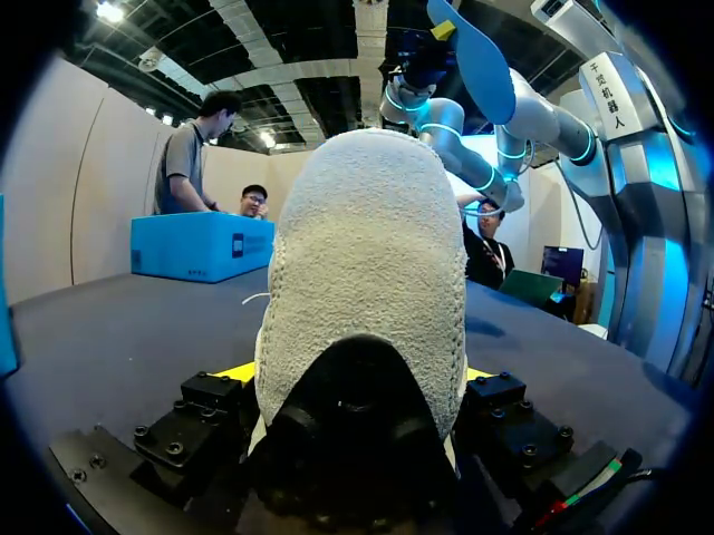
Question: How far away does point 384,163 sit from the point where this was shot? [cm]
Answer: 6.0

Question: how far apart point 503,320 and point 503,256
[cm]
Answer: 130.0

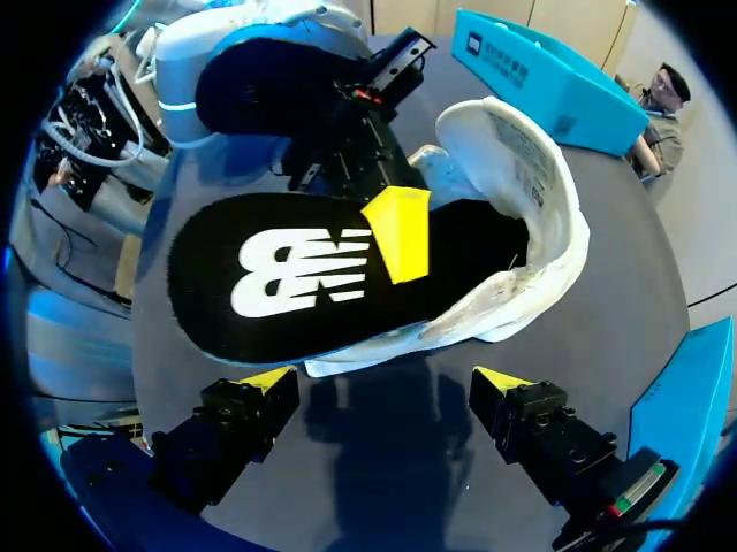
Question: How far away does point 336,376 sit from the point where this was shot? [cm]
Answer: 18.6

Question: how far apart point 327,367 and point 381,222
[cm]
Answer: 12.7

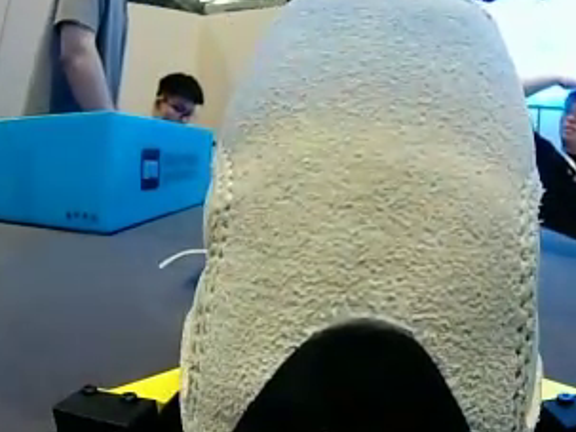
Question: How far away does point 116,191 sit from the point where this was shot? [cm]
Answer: 45.3

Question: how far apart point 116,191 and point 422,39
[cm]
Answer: 45.2

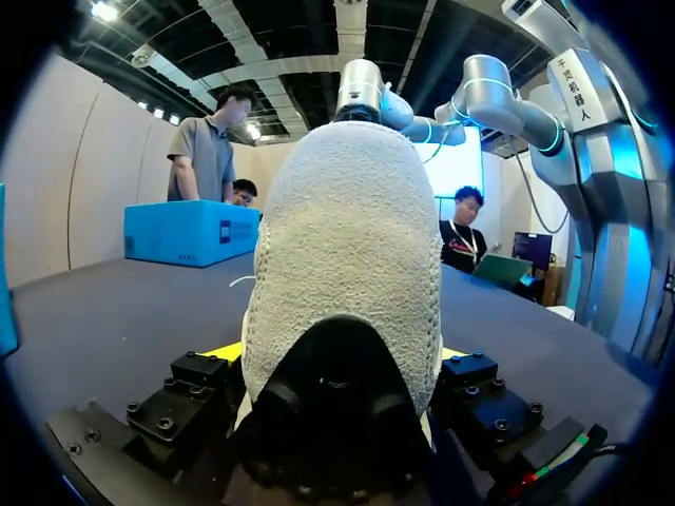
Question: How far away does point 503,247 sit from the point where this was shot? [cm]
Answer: 206.2

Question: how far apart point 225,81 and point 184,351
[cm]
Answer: 497.8

